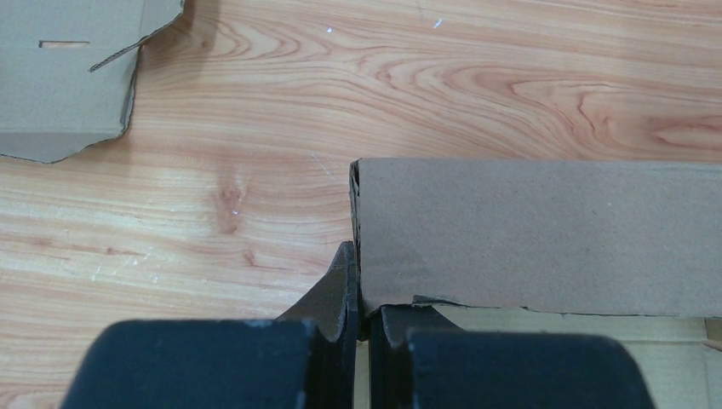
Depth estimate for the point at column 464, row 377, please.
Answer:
Depth: 3.0cm.
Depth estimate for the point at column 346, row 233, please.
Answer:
Depth: 19.7cm.
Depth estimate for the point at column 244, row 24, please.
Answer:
Depth: 21.8cm.
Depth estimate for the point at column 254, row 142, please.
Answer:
Depth: 20.6cm.
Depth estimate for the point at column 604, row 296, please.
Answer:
Depth: 9.2cm.
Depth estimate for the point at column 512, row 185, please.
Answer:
Depth: 10.2cm.
